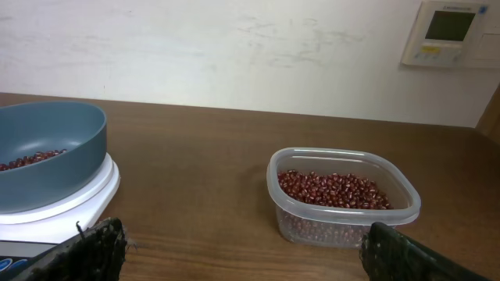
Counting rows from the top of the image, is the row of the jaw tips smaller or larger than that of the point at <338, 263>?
smaller
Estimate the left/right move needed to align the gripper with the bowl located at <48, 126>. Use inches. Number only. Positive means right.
-11.0
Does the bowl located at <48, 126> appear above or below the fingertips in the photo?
above
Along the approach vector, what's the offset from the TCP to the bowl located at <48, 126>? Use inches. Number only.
9.9
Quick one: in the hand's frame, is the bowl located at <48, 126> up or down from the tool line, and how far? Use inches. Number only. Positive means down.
2.2
